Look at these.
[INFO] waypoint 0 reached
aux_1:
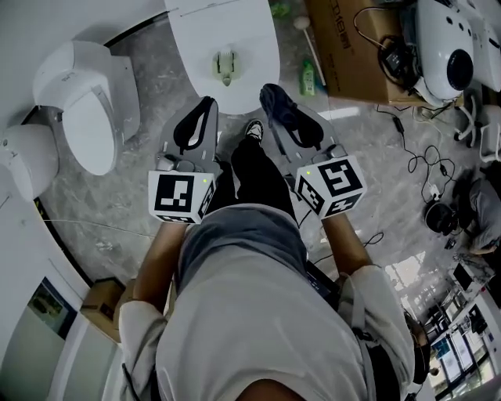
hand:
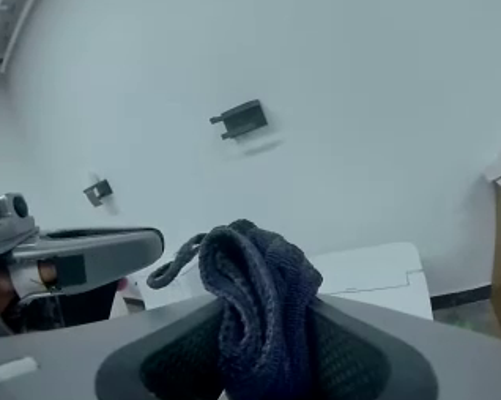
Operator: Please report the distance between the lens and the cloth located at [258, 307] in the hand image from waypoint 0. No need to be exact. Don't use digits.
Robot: ten centimetres
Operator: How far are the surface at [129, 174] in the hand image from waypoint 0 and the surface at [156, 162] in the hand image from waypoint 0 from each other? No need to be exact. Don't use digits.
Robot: twenty-five centimetres
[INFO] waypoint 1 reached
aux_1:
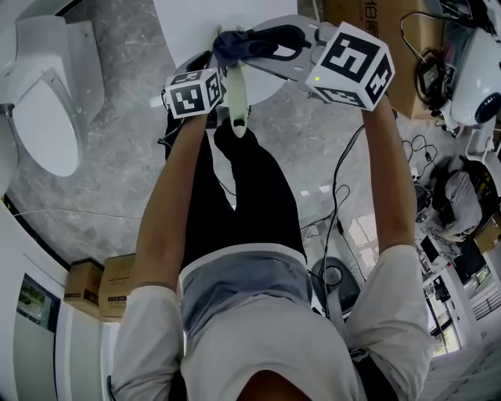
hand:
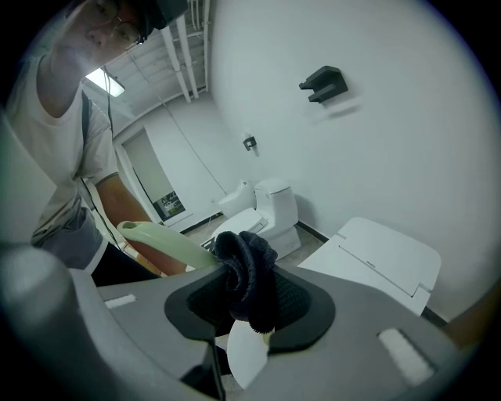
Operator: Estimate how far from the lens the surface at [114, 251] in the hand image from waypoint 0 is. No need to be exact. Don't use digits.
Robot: fifteen centimetres
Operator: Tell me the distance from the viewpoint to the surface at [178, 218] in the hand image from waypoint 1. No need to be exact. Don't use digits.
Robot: two hundred fifty-four centimetres
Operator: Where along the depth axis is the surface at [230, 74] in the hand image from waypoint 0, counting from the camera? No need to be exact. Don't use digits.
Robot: eighty-one centimetres
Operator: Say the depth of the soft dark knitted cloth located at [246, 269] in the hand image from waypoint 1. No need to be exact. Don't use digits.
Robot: nine centimetres
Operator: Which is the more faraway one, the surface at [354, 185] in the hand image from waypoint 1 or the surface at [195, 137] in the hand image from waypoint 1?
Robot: the surface at [195, 137] in the hand image from waypoint 1
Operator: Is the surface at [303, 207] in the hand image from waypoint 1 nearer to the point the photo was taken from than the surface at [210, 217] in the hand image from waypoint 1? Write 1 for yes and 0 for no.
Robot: 1
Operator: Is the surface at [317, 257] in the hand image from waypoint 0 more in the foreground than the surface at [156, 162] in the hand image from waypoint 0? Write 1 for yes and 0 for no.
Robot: 1
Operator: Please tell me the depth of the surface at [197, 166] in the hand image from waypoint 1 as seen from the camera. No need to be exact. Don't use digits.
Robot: two hundred thirty centimetres
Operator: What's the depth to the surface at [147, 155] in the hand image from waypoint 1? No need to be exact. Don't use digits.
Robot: two hundred three centimetres
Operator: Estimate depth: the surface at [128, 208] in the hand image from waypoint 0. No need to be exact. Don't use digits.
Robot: one hundred forty-three centimetres
